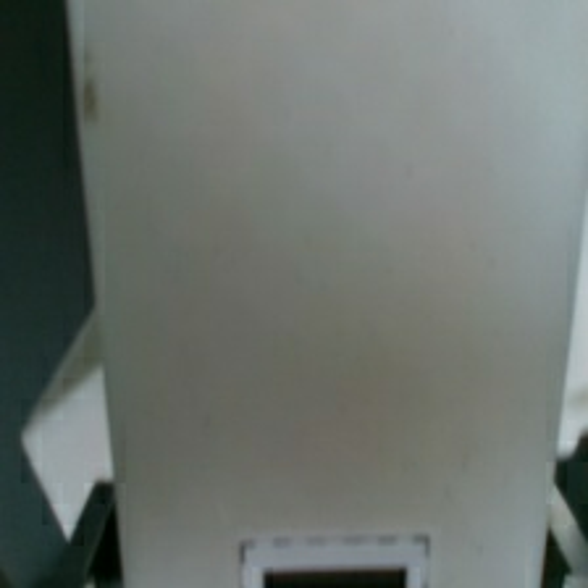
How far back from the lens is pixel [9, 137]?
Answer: 20.9 cm.
